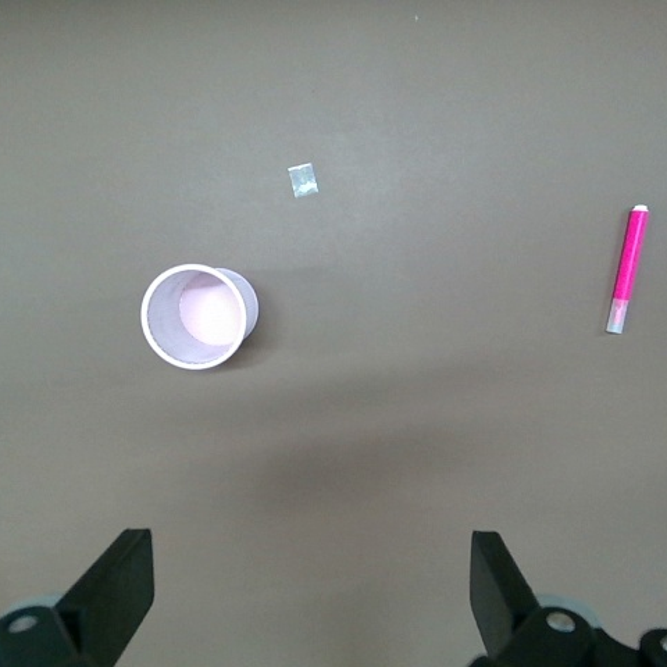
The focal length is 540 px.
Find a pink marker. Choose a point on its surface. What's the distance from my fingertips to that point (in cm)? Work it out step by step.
Where the fingertips would meet: pixel (313, 543), depth ≈ 16.4 cm
Pink marker: pixel (638, 218), depth ≈ 52.6 cm
Forward = object depth - fingertip depth = 52.6 - 16.4 = 36.2 cm
Right of the fingertips ≈ 29.7 cm
Down from the fingertips ≈ -18.1 cm
Total distance = √(forward² + right² + down²) = √(36.2² + 29.7² + (-18.1)²) = 50.2 cm
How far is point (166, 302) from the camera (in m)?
0.49
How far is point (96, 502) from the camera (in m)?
0.57
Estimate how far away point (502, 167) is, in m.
0.52
